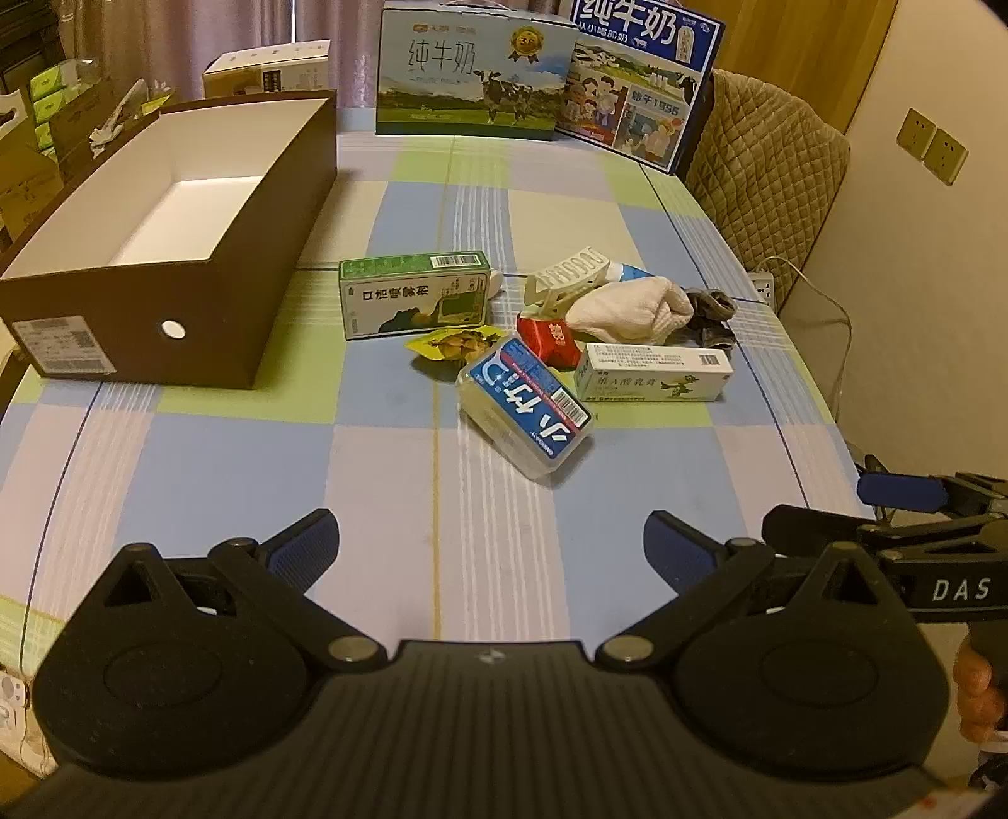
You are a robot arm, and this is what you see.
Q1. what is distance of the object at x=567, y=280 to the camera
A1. around 0.355 m

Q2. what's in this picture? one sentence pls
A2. A gripper faces a table with a plaid cloth, holding a pile of small packages and cloth items, an open brown box on the left and milk cartons at the back.

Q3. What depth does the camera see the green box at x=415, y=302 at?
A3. around 0.331 m

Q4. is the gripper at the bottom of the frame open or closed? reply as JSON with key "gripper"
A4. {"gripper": "open"}

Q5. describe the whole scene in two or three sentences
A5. A table covered with a pastel plaid cloth has small boxes, wrapped packets, a clear plastic container with a blue label and some bunched cloth items in the middle. An empty brown box with a white interior sits on the left, and large milk boxes stand at the far end near purple curtains. A quilted chair is on the right by a wall with outlets, and another gripper marked DAS is held by a hand at the right edge.

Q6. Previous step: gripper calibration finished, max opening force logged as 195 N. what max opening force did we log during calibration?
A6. 195 N

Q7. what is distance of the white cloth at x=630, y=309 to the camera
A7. around 0.341 m

